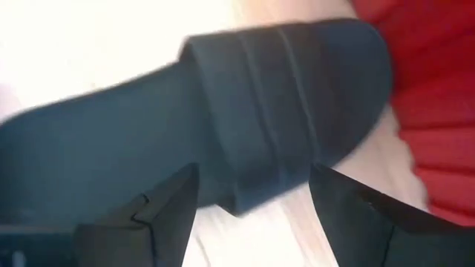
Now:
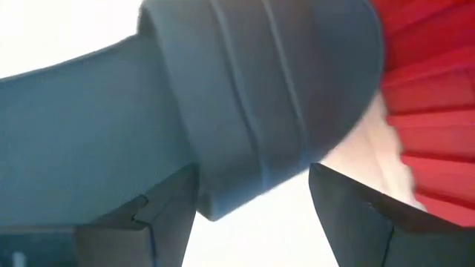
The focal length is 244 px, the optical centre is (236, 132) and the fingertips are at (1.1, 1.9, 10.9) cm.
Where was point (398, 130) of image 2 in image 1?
[410, 143]
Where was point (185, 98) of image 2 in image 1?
[219, 113]
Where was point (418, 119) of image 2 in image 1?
[428, 133]
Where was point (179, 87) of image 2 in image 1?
[215, 105]
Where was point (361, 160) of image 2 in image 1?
[373, 172]
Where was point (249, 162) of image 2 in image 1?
[268, 164]
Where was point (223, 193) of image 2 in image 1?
[246, 193]
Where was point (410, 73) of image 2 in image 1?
[419, 91]
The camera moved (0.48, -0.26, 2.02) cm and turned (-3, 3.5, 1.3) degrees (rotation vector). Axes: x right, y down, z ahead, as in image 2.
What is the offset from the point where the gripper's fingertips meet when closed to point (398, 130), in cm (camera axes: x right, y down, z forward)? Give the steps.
In image 1: (410, 143)
Lens distortion: small
Without the rotation = (410, 143) rotated by (3, -3.5, -1.3) degrees = (388, 126)
Shift in x = 388 - 398 = -10 px
Pixels from centre = 388 - 236 = 152 px
Depth = (focal length * move right - pixels from centre * move ahead) / shift = (244 * 0.48 - 152 * 2.02) / (-10) = (117.12 - 307.04) / (-10) = -189.92 / (-10) = 19.0 cm
Right of the camera: about 12.8 cm
Down from the camera: about -0.2 cm
Offset = (right, down, depth) - fingertips = (12.8, -0.2, 19.0) - (1.1, 1.9, 10.9) = (11.7, -2.1, 8.1) cm
Between the fingers? no
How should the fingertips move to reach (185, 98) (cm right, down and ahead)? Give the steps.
In image 1: (219, 113)
Lens distortion: small
Without the rotation = (219, 113) rotated by (3, -3.5, -1.3) degrees = (203, 100)
Shift in x = 203 - 185 = 18 px
Pixels from centre = 203 - 236 = -33 px
Depth = (focal length * move right - pixels from centre * move ahead) / shift = (244 * 0.48 - (-33) * 2.02) / 18 = (117.12 - (-66.66)) / 18 = 183.78 / 18 = 10.2 cm
Right of the camera = (x - centre x) * depth / focal length = (185 - 236) * 10.2 / 244 = -2.1 cm
Down from the camera = (y - centre y) * depth / focal length = (98 - 132) * 10.2 / 244 = -1.4 cm
Offset = (right, down, depth) - fingertips = (-2.1, -1.4, 10.2) - (1.1, 1.9, 10.9) = (-3.2, -3.3, -0.7) cm
Between the fingers? no
